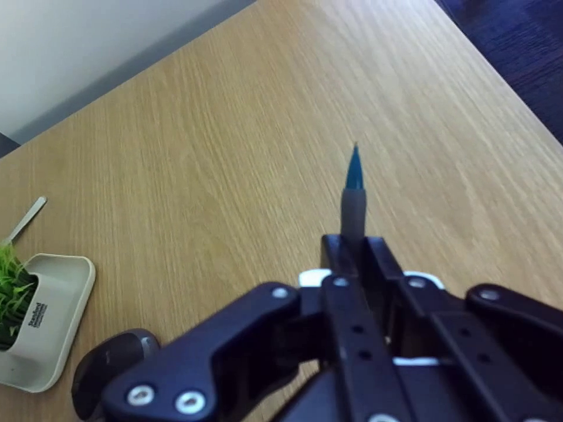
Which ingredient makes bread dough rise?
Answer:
Yeast
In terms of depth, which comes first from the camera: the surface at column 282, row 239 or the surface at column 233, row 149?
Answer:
The surface at column 282, row 239
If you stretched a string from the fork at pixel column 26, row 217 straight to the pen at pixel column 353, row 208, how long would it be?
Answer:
0.529 metres
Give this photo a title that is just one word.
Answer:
Gripper
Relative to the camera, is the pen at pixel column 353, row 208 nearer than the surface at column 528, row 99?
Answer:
Yes
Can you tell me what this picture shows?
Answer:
A dark robot gripper holds a slim, pointed object above a wood-grain table, with a plant in a pale container off to one side.
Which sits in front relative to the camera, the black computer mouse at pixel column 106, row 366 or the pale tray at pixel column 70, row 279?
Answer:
The black computer mouse
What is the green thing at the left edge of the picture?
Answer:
It is a small grass-like plant in a pale container.
